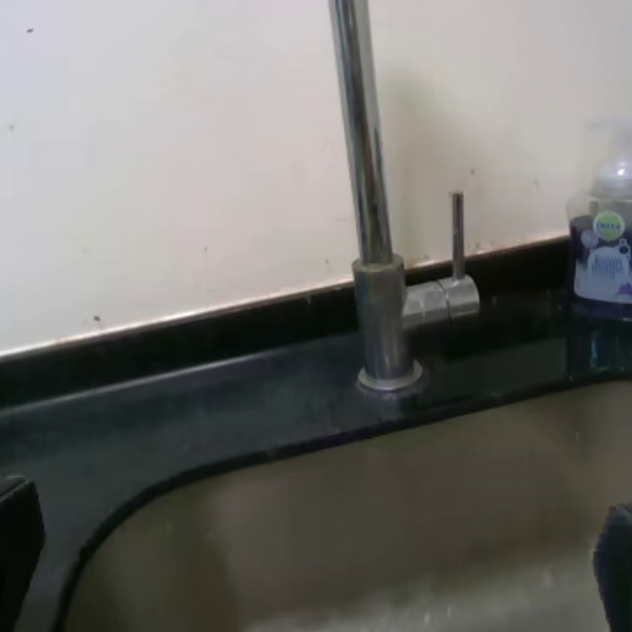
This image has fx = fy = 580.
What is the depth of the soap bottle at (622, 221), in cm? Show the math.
Physical size: about 16.9 cm
Opposite edges: (622, 122), (622, 320)
Size in the image = 320 - 122 = 198 px
Depth = focal length * physical size / size in the image = 580 * 16.9 / 198 = 49.5 cm
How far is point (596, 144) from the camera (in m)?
0.540
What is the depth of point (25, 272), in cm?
47.1
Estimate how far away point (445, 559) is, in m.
0.454
